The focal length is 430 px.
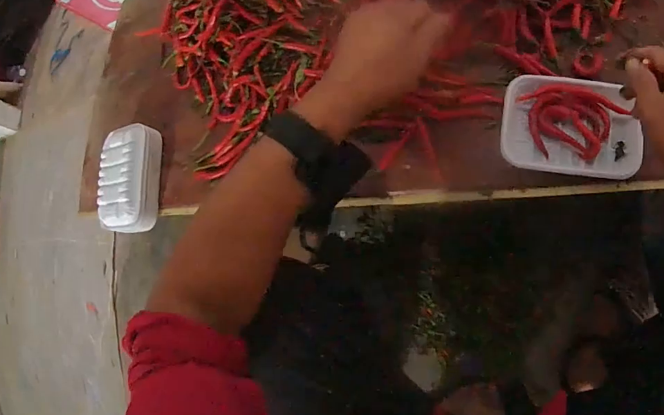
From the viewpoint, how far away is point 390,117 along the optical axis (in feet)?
1.34

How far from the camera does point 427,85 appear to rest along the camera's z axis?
0.39 m

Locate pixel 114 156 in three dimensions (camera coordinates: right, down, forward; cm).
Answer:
(-29.6, -6.1, 51.2)

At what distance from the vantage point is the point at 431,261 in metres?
0.67

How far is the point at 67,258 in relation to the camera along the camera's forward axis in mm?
1089

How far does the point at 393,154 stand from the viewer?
413mm

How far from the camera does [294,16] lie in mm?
460

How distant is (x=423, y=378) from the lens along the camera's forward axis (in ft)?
2.16

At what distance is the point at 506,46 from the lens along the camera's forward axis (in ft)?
1.18

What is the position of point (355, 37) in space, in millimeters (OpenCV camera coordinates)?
(13, -131, 311)

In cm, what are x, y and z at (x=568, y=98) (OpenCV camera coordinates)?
(21.5, -10.2, 34.1)

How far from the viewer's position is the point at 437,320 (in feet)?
2.15
